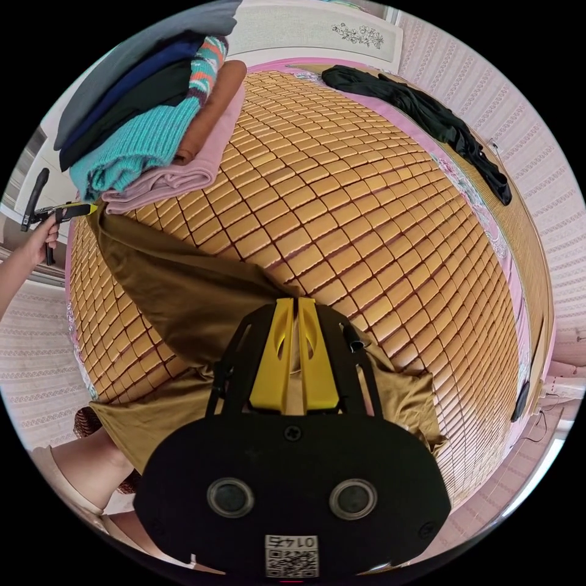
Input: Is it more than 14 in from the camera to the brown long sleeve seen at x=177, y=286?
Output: nope
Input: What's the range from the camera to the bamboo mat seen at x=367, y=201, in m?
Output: 0.275 m, roughly.
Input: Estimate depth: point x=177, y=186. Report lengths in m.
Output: The depth is 0.248 m.
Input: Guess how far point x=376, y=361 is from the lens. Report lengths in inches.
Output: About 9.4 in.
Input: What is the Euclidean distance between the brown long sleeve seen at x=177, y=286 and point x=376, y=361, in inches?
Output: 13.5 in or so.
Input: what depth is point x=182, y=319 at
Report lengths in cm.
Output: It's roughly 24.9 cm from the lens.
